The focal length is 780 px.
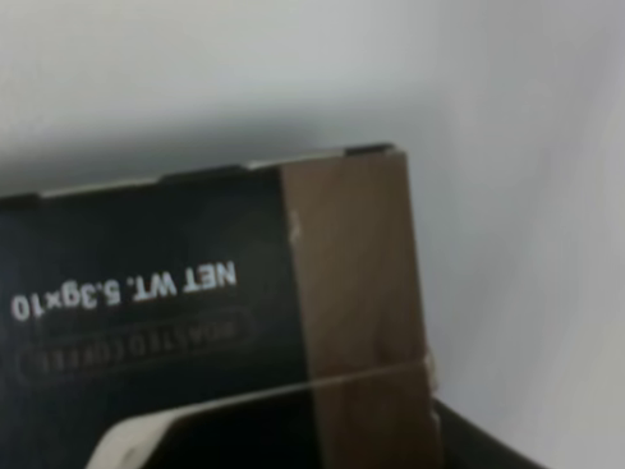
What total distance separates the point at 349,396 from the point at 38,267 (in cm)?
3.9

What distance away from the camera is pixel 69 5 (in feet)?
0.387

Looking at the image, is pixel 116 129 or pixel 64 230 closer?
pixel 64 230

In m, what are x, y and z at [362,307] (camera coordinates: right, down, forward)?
(0.006, 0.009, 0.093)

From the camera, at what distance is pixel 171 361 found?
0.088m

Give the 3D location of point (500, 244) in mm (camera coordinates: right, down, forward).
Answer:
(33, 2, 138)

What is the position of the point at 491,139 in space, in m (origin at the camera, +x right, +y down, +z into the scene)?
(0.031, -0.016, 0.134)

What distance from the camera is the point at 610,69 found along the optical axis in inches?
5.43

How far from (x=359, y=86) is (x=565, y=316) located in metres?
0.057

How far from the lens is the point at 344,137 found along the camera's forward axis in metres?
0.129

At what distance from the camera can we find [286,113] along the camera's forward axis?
12.6 cm

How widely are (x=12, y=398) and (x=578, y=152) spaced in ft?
0.332

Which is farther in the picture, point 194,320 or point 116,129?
point 116,129

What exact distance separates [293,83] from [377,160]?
3.8cm

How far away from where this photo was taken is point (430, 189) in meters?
0.133

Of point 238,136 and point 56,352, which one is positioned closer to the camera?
point 56,352

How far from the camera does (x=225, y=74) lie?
12.2 centimetres

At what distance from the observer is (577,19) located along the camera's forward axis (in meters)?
0.135

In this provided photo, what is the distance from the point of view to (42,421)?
3.40 inches

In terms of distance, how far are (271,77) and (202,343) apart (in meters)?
0.052
